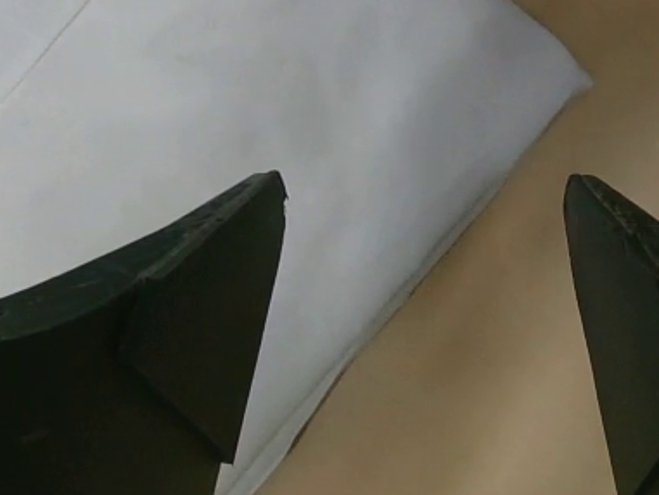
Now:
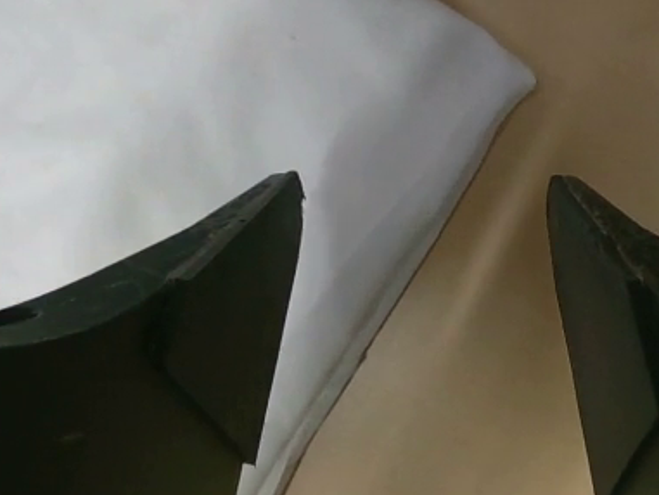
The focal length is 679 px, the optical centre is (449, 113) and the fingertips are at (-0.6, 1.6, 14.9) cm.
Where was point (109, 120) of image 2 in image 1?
[240, 63]
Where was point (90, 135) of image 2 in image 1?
[222, 73]
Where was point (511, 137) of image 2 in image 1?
[560, 127]
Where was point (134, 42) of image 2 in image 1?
[271, 2]
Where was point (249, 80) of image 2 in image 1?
[365, 49]
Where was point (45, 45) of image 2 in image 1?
out of view
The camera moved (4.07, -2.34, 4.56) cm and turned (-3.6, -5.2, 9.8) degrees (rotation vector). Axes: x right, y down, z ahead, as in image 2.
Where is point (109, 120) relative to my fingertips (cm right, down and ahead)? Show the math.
In image 1: (240, 63)
Lens distortion: small
Without the rotation = (240, 63) rotated by (3.6, 5.2, -9.8) degrees = (296, 52)
Shift in x = 296 - 109 = 187 px
Pixels from centre = 296 - 449 = -153 px
Depth = (focal length · move right - pixels from centre · move ahead) / shift = (679 · 4.07 - (-153) · 4.56) / 187 = (2763.53 - (-697.68)) / 187 = 3461.21 / 187 = 18.5 cm
Right of the camera = (x - centre x) · depth / focal length = (109 - 449) · 18.5 / 679 = -9.3 cm
Down from the camera = (y - centre y) · depth / focal length = (120 - 113) · 18.5 / 679 = 0.2 cm
From the fingertips = (right, down, depth) - fingertips = (-9.3, 0.2, 18.5) - (-0.6, 1.6, 14.9) = (-8.7, -1.4, 3.6) cm
Between the fingers? no
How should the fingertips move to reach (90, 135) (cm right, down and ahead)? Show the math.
In image 1: (222, 73)
Lens distortion: small
Without the rotation = (222, 73) rotated by (3.6, 5.2, -9.8) degrees = (281, 65)
Shift in x = 281 - 90 = 191 px
Pixels from centre = 281 - 449 = -168 px
Depth = (focal length · move right - pixels from centre · move ahead) / shift = (679 · 4.07 - (-168) · 4.56) / 191 = (2763.53 - (-766.08)) / 191 = 3529.61 / 191 = 18.5 cm
Right of the camera = (x - centre x) · depth / focal length = (90 - 449) · 18.5 / 679 = -9.8 cm
Down from the camera = (y - centre y) · depth / focal length = (135 - 113) · 18.5 / 679 = 0.6 cm
From the fingertips = (right, down, depth) - fingertips = (-9.8, 0.6, 18.5) - (-0.6, 1.6, 14.9) = (-9.2, -1.0, 3.6) cm
Between the fingers? no
